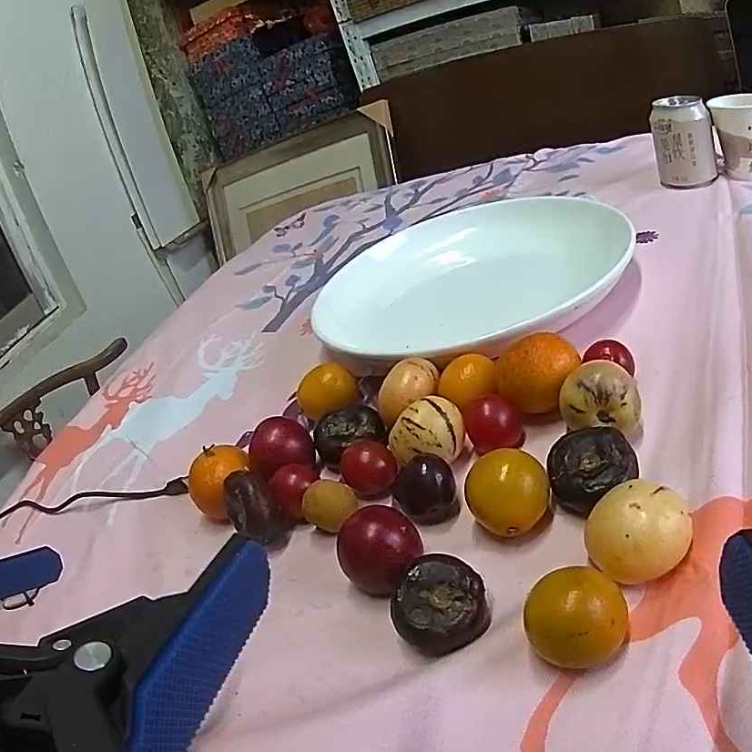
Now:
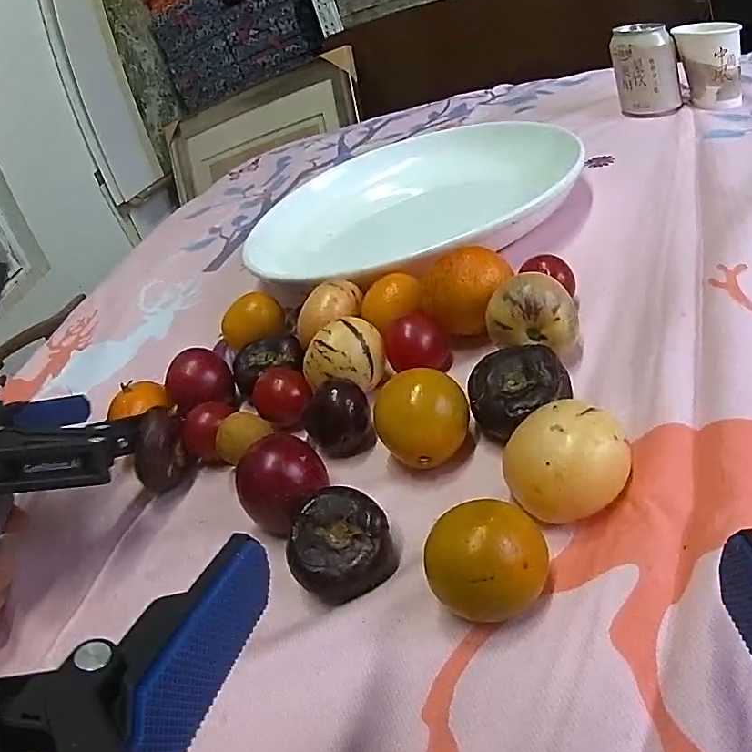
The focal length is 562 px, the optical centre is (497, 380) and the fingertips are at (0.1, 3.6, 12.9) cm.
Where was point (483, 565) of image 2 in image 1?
[578, 622]
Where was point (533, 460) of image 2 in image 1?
[614, 533]
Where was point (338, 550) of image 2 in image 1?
[441, 610]
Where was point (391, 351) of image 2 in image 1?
[471, 428]
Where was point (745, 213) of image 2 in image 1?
out of view
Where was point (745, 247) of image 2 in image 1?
out of view
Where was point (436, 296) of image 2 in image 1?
[512, 379]
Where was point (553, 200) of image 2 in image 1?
[610, 283]
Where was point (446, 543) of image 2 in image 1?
[545, 604]
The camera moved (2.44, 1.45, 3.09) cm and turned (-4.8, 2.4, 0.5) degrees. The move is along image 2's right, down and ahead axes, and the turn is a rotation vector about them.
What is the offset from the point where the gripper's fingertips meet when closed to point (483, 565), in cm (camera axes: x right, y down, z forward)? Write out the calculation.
Match in image 1: (578, 622)
Lens distortion: too large to triangulate
Depth ≈ 15.2 cm
Right of the camera ≈ -0.4 cm
Down from the camera ≈ 5.2 cm
Offset = (right, down, depth) - fingertips = (-0.4, 5.2, 15.2) - (0.1, 3.6, 12.9) = (-0.5, 1.6, 2.3) cm
Is that point where the fingertips would close? no
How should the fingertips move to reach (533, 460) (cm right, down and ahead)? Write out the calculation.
Match in image 1: (614, 533)
Lens distortion: too large to triangulate
Depth ≈ 17.8 cm
Right of the camera = (x - centre x) · depth / focal length = (533 - 497) · 17.8 / 562 = 1.1 cm
Down from the camera = (y - centre y) · depth / focal length = (460 - 380) · 17.8 / 562 = 2.5 cm
Offset = (right, down, depth) - fingertips = (1.1, 2.5, 17.8) - (0.1, 3.6, 12.9) = (1.0, -1.1, 4.9) cm
Is that point where the fingertips would close? no
